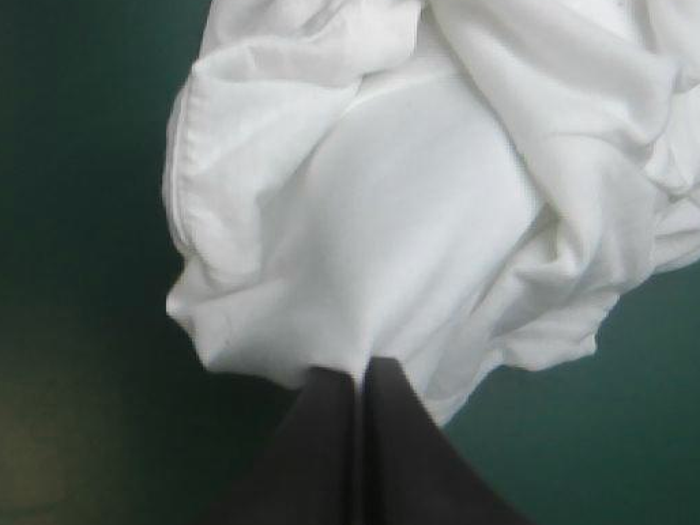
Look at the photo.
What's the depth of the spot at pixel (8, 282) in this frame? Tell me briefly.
Somewhere near 250 mm.

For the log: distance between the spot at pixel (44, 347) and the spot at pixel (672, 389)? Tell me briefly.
~241 mm

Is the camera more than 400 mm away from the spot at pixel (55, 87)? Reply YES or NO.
NO.

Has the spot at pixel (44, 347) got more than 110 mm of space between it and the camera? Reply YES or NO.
YES.

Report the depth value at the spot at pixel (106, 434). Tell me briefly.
Maybe 252 mm.

